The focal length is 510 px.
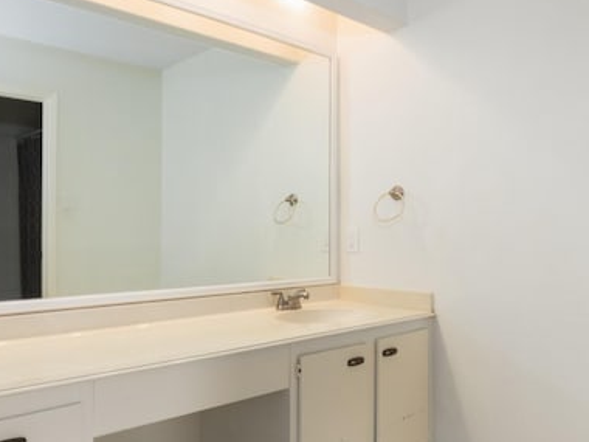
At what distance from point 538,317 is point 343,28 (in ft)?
5.77

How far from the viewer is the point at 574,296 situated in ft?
6.99

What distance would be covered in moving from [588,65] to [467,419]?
5.10ft

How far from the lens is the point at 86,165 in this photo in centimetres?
202

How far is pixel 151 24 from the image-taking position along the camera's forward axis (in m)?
2.14

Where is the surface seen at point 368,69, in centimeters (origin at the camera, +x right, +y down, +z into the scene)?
(37, -79, 280)

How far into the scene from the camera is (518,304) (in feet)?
7.45

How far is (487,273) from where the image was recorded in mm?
2361

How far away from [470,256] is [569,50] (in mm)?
896

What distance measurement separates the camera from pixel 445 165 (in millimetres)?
2503

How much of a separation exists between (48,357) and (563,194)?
200 centimetres

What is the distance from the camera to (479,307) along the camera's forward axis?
2380 millimetres

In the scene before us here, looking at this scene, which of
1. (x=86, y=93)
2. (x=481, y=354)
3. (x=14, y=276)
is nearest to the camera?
(x=14, y=276)

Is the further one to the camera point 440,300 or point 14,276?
point 440,300

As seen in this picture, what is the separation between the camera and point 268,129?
109 inches

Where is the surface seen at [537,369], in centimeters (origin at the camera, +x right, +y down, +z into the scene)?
(100, 63, 221)

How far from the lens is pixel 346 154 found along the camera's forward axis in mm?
2876

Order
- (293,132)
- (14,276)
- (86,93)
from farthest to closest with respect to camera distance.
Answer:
(293,132), (86,93), (14,276)

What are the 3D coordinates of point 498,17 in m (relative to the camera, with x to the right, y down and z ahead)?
(0.86, -0.87, 2.39)

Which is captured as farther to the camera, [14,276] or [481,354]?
[481,354]

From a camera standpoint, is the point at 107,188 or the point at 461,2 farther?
the point at 461,2

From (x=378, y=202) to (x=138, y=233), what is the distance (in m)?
1.26

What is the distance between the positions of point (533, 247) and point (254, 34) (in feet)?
5.19
